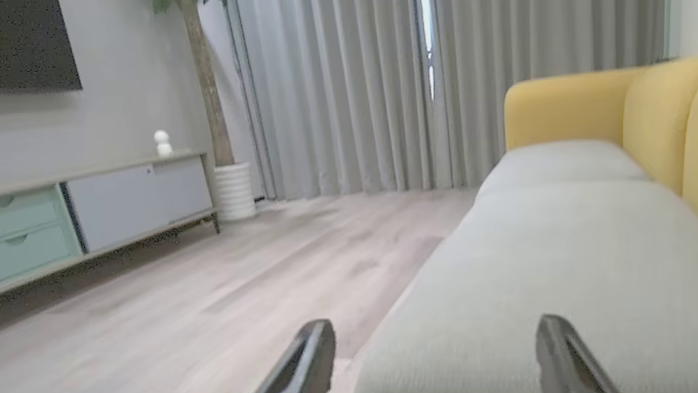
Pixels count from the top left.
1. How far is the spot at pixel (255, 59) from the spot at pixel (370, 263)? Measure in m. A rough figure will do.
Approx. 2.4 m.
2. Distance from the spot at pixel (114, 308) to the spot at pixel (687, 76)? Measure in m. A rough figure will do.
Approx. 2.1 m.
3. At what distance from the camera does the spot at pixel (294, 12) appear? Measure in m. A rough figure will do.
Approx. 3.9 m.
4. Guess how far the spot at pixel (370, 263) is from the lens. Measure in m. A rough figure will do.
Approx. 2.1 m.
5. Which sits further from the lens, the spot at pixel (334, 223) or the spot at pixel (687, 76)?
The spot at pixel (334, 223).
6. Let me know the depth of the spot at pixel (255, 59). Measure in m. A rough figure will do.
Approx. 4.0 m.
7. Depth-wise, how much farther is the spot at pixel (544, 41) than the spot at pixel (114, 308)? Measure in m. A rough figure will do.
Approx. 1.2 m.
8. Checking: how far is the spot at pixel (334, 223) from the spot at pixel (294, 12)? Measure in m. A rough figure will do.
Approx. 1.6 m.
